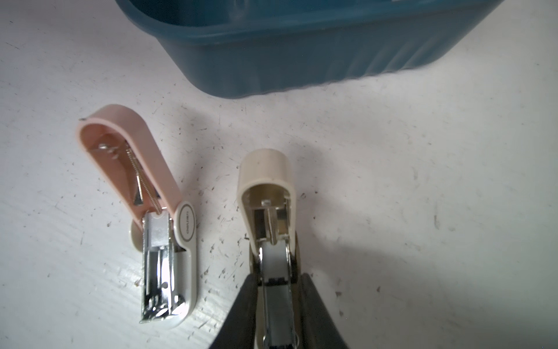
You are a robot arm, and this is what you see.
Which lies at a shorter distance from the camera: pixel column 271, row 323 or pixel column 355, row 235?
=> pixel column 271, row 323
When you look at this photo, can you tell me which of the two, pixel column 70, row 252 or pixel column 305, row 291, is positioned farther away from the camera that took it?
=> That's pixel column 70, row 252.
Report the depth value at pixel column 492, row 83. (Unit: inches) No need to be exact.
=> Its depth is about 6 in.
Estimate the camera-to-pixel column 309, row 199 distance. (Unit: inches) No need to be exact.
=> I'd say 5 in.
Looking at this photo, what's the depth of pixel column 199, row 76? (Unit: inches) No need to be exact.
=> I'd say 5 in.
